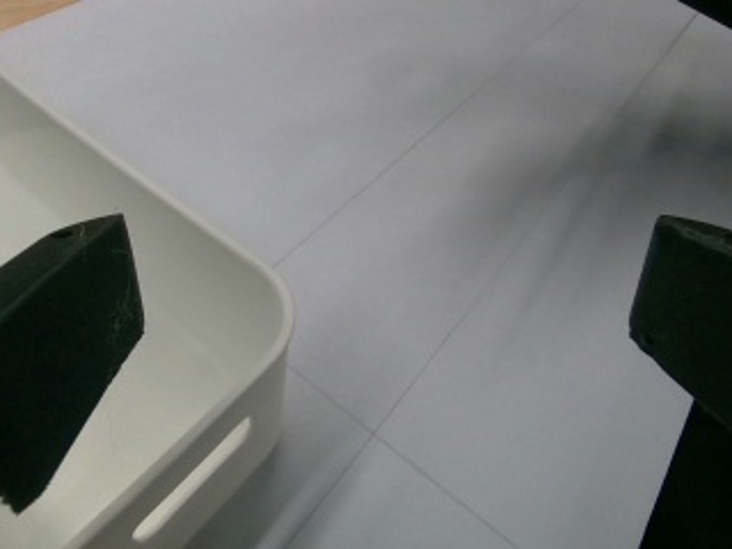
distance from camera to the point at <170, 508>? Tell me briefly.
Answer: The z-distance from the camera to the point at <170, 508> is 14.2 centimetres.
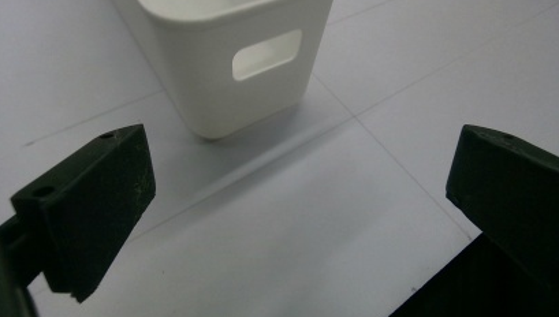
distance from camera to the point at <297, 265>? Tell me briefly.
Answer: The z-distance from the camera to the point at <297, 265> is 16.2 centimetres.
